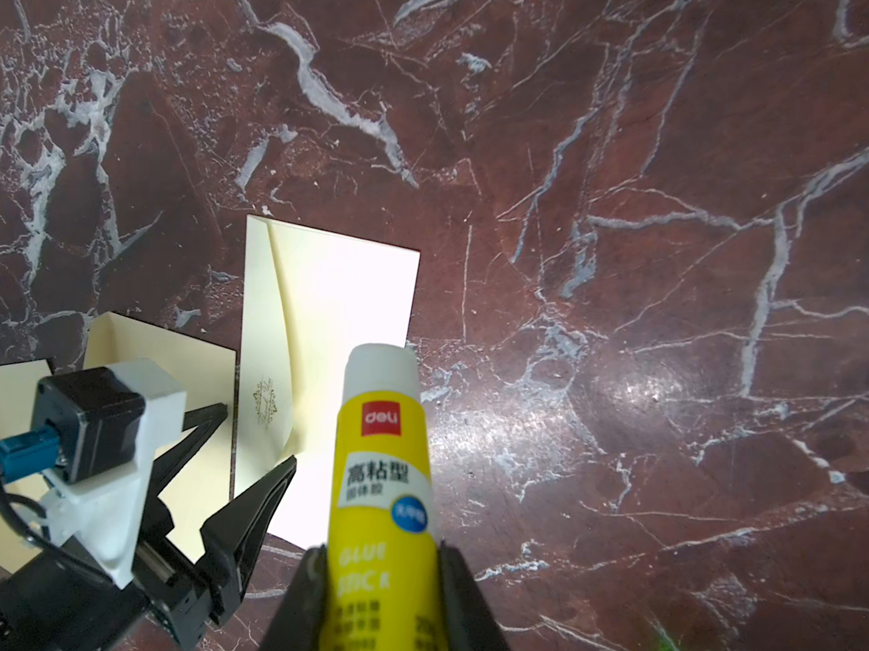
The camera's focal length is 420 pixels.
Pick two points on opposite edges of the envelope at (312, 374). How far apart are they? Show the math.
True size: about 22.0 cm
Edges: (287, 541), (334, 233)
Apparent size = sqrt((334 - 287)^2 + (541 - 233)^2) = 312 px
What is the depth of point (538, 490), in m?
0.250
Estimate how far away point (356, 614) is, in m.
0.072
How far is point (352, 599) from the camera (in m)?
0.076
